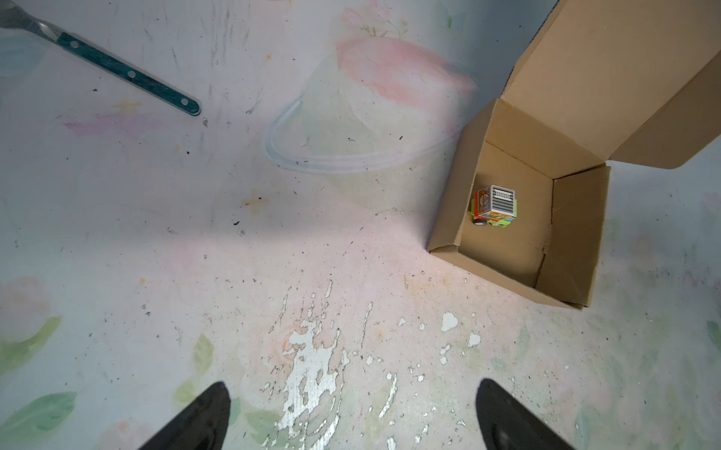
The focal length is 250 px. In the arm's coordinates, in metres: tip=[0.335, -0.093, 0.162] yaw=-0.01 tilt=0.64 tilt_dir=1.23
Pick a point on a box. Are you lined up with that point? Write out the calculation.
Box: pixel (612, 91)
Spot straight below the gripper: (310, 324)
Offset right in the picture ~ 0.266 m
Offset up in the picture ~ 0.202 m
Picture right, in the arm's axes = (cos(yaw), sin(yaw)) = (cos(-0.01), sin(-0.01)) = (1.000, -0.010)
Picture up, in the arm's axes = (-sin(yaw), cos(yaw)) = (0.010, 1.000)
Move = offset right * picture right + offset up * picture up = 0.266 * (1.000, -0.010) + 0.202 * (0.010, 1.000) = (0.268, 0.199) m
New position = tip + move = (0.335, -0.093) + (0.268, 0.199) = (0.603, 0.106) m
Distance to move = sqrt(0.268**2 + 0.199**2) = 0.334 m
Lined up (within 0.02 m)? 0.334 >= 0.02, so no
